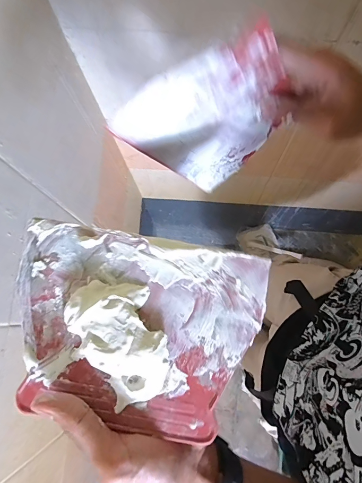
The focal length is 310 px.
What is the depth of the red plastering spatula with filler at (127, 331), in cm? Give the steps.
Edges: (18, 285), (260, 328)
Real size ≈ 17.1 cm
Apparent size = √((260 − 18)² + (328 − 285)²) = 246 px
Depth = focal length × real size ÷ apparent size = 310 × 17.1 ÷ 246 = 21.5 cm
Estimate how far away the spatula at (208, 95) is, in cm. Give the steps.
Edges: (139, 151), (268, 22)
Real size ≈ 16.6 cm
Apparent size = √((268 − 139)² + (151 − 22)²) = 182 px
Depth = focal length × real size ÷ apparent size = 310 × 16.6 ÷ 182 = 28.3 cm
